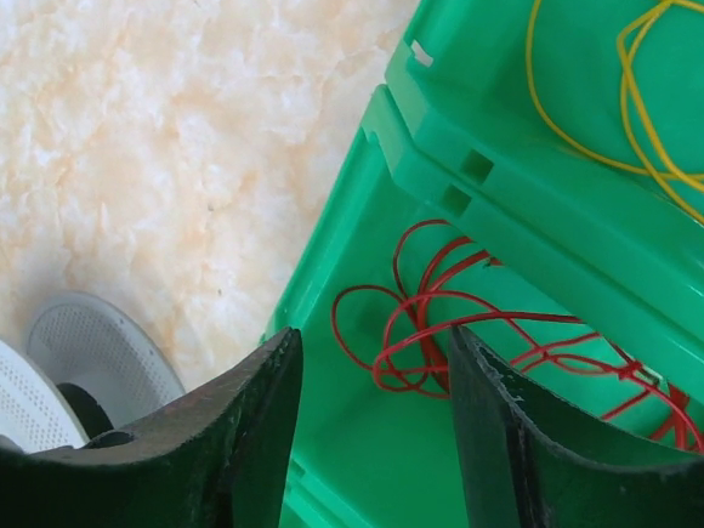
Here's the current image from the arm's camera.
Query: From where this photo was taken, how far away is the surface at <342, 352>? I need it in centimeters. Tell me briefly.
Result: I'd estimate 23 centimetres.
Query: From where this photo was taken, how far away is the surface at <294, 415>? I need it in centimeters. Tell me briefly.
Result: I'd estimate 14 centimetres.
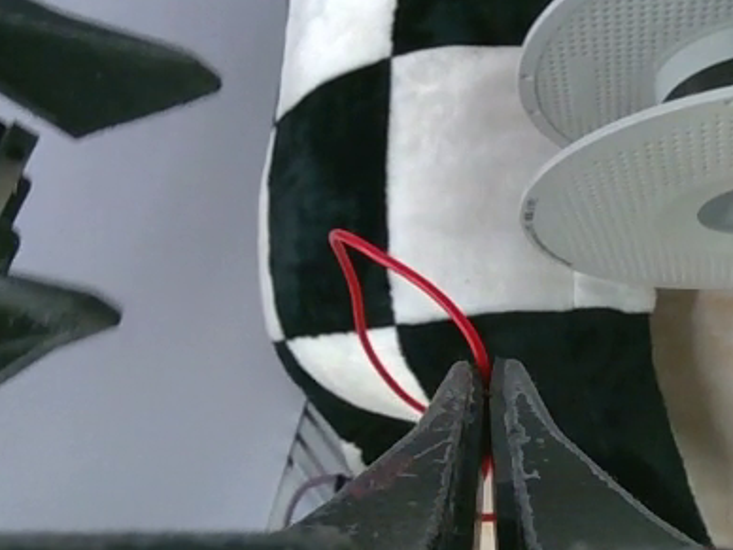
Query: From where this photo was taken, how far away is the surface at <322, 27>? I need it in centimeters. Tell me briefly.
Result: I'd estimate 51 centimetres.
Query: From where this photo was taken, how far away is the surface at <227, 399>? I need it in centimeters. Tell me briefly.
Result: I'd estimate 88 centimetres.
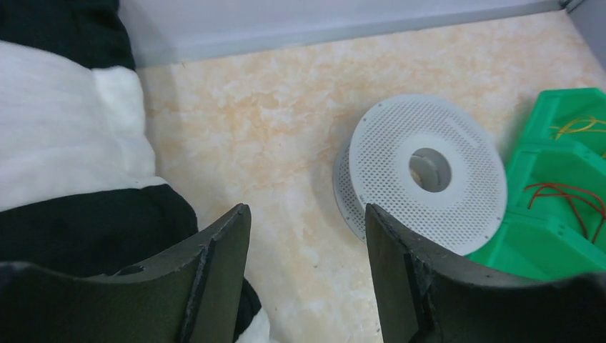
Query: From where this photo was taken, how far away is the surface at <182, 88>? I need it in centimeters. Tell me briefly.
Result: I'd estimate 40 centimetres.
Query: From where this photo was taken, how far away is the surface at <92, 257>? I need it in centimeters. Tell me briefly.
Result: I'd estimate 18 centimetres.
